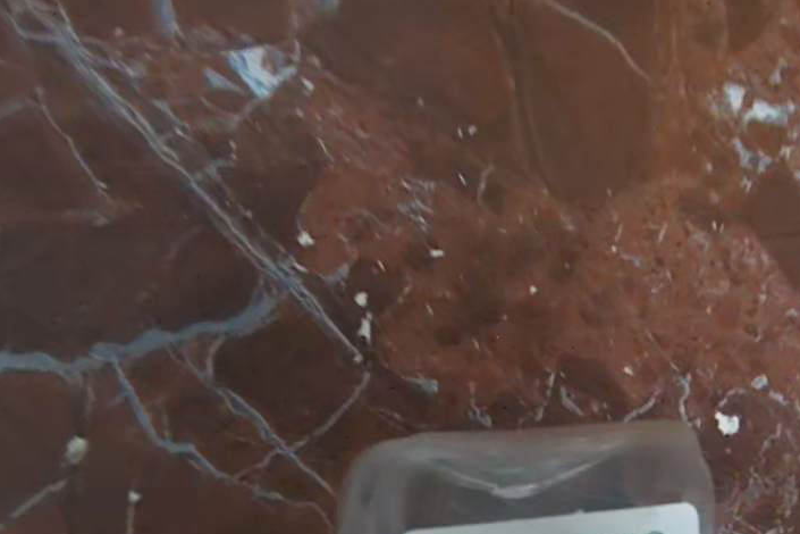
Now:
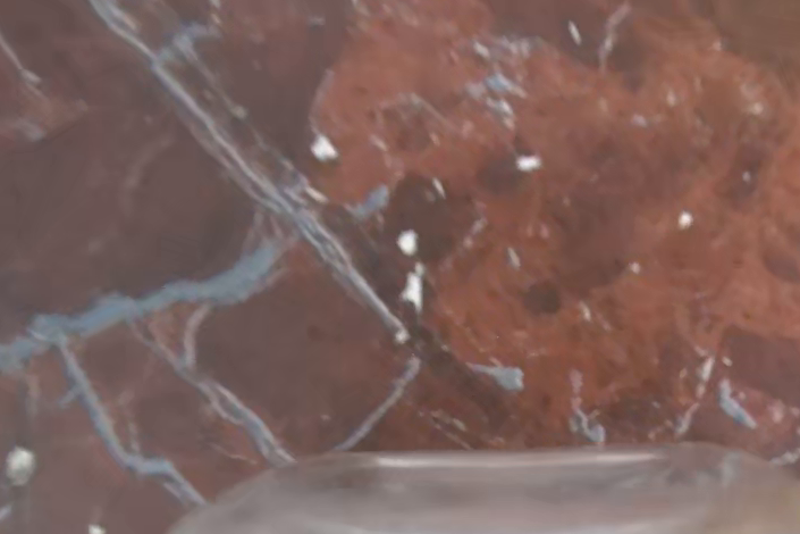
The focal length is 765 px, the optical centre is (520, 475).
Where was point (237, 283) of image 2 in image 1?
[245, 322]
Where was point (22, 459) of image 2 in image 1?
[78, 445]
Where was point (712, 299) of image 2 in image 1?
[552, 337]
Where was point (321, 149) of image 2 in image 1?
[304, 239]
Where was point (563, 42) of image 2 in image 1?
[455, 184]
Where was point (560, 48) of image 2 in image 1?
[453, 187]
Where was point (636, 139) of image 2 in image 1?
[501, 241]
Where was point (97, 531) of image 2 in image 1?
[134, 496]
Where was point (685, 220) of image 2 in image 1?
[533, 290]
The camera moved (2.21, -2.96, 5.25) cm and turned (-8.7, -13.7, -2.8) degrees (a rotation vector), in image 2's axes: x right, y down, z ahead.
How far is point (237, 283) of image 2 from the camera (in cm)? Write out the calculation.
Match in image 1: (245, 322)
Lens distortion: small, but non-square pixels can throw off triangulation
Depth by eye ≈ 10.3 cm
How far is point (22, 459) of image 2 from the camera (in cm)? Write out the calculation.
Match in image 1: (78, 445)
Lens distortion: small
With the camera's turn undone = (78, 445) rotated by (8.7, 13.7, 2.8) degrees = (295, 320)
Shift in x = 295 - 22 = 273 px
Pixels from centre = 295 - 520 = -225 px
Depth = (focal length * move right - pixels from centre * move ahead) / shift = (765 * 2.21 - (-225) * 5.25) / 273 = (1690.65 - (-1181.25)) / 273 = 2871.9 / 273 = 10.5 cm
